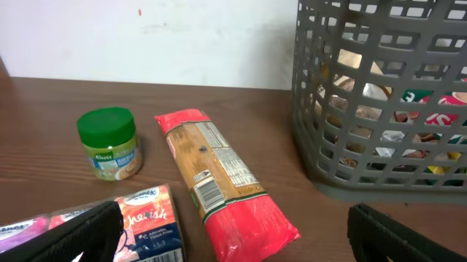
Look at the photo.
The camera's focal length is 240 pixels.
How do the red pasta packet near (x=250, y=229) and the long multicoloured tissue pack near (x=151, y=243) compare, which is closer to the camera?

long multicoloured tissue pack

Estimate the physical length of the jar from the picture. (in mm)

97

